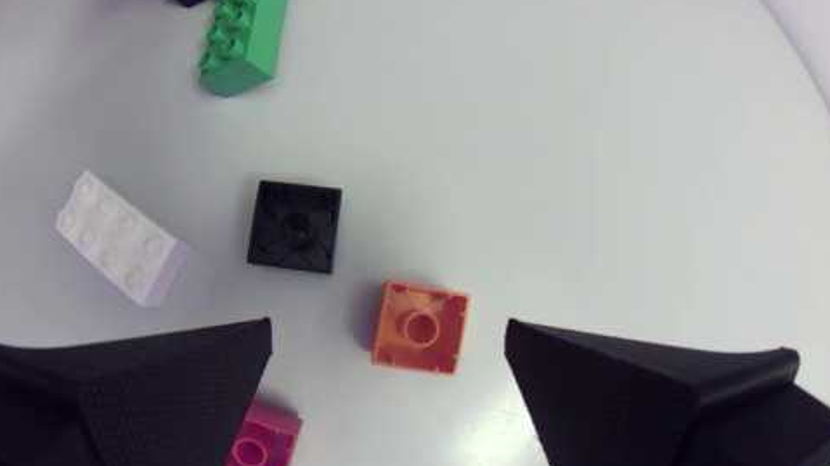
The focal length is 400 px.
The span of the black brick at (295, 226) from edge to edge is 3.2 centimetres.
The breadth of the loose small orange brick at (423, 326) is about 3.2 centimetres.
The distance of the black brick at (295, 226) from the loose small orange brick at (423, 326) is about 6.1 centimetres.
